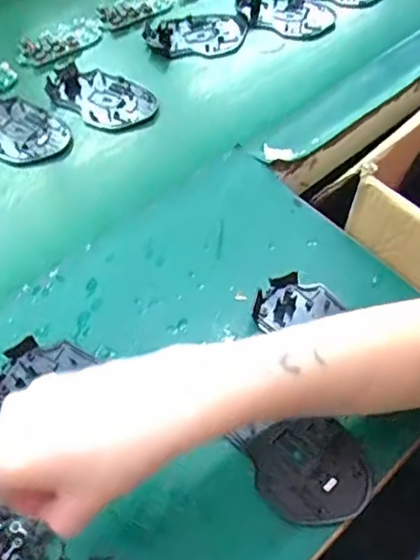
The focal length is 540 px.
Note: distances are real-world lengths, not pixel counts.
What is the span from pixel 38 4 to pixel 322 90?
402 mm

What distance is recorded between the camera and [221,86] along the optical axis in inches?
23.95

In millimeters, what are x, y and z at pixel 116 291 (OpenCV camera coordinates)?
(-76, 10, 449)

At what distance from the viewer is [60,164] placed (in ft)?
1.750

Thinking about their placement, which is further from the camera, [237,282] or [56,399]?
[237,282]

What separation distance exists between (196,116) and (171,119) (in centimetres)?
2.6

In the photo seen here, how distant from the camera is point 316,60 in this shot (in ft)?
2.150

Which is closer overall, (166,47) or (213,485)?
(213,485)

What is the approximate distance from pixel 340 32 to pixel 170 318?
1.443 ft

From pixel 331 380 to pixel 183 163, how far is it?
0.302 meters

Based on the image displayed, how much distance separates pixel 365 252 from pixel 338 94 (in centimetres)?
28.2

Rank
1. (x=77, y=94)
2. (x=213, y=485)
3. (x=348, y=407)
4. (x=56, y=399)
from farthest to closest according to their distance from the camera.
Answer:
(x=77, y=94), (x=213, y=485), (x=348, y=407), (x=56, y=399)

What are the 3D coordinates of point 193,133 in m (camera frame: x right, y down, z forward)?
(-0.016, -0.149, 0.569)

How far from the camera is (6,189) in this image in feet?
1.681

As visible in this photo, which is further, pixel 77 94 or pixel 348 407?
pixel 77 94

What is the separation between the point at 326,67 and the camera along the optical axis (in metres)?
0.659

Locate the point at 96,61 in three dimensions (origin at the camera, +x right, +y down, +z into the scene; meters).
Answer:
(-0.124, -0.237, 0.621)

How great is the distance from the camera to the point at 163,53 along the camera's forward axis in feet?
2.062

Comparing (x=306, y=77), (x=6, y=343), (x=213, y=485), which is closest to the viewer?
(x=213, y=485)

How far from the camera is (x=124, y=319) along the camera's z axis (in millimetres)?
436

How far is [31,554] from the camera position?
33.3 centimetres

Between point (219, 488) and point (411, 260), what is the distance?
239 millimetres

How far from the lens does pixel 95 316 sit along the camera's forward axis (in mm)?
435
